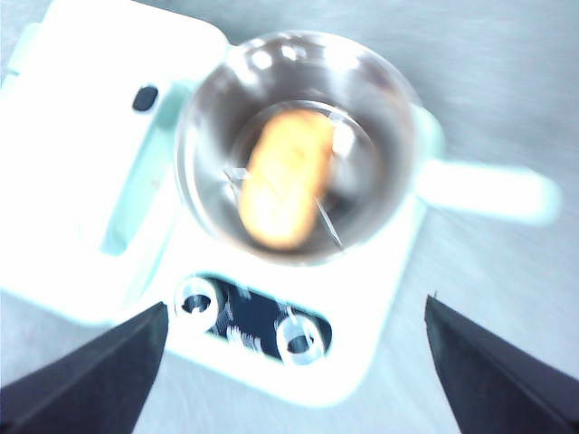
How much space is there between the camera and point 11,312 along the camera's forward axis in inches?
15.85

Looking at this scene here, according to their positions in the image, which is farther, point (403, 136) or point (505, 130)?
point (505, 130)

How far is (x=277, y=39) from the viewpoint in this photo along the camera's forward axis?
26.1 cm

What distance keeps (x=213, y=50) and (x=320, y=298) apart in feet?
0.708

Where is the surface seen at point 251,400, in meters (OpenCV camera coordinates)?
(-0.041, 0.168, 0.373)

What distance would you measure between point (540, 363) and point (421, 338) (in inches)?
11.94

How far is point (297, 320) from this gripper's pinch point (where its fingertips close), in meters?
0.193

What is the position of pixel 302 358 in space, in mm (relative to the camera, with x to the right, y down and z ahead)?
(4, 109, 312)

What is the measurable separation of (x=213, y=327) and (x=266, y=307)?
1.80 inches

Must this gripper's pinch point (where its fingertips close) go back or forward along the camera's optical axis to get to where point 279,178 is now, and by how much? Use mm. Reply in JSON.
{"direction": "forward", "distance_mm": 135}

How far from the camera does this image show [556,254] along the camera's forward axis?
1.217 ft

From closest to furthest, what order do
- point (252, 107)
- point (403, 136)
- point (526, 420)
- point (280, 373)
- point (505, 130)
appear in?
point (526, 420) < point (403, 136) < point (252, 107) < point (280, 373) < point (505, 130)

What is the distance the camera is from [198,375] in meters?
0.380

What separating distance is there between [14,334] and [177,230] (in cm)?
21.1

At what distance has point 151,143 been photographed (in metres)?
0.298

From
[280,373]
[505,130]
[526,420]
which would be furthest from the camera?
[505,130]

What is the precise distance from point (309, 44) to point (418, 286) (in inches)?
9.22

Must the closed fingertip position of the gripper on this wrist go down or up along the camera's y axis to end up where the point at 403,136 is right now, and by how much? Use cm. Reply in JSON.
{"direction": "up", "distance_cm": 7.9}

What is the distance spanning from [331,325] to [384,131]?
0.511 ft

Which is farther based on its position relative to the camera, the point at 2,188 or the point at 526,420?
the point at 2,188

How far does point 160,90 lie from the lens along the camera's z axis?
286 mm

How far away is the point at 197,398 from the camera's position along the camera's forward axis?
377 mm

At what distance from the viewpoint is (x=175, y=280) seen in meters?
0.338

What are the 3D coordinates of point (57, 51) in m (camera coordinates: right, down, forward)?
(-0.198, -0.136, 0.339)

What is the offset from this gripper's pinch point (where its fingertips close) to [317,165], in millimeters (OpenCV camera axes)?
(13, -62, 139)

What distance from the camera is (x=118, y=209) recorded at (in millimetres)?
288

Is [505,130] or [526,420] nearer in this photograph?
[526,420]
